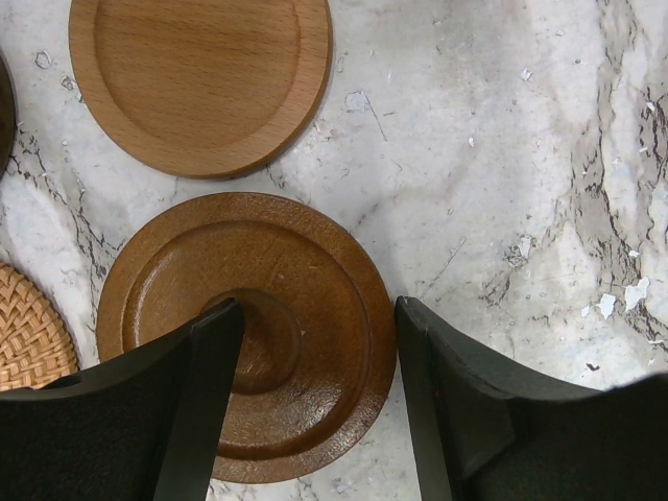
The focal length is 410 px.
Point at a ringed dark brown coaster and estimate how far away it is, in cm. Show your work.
Position in the image: (314, 375)
Edges: (152, 221), (361, 437)
Apparent size = √((361 − 152)² + (437 − 221)²) = 301 px
Real size ≈ 10.7 cm
Depth = focal length × real size / apparent size = 410 × 10.7 / 301 = 14.6 cm
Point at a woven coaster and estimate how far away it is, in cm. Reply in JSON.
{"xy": [38, 355], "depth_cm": 15.7}
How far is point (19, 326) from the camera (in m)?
0.156
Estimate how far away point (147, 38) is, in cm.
13.7
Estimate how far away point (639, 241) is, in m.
0.145
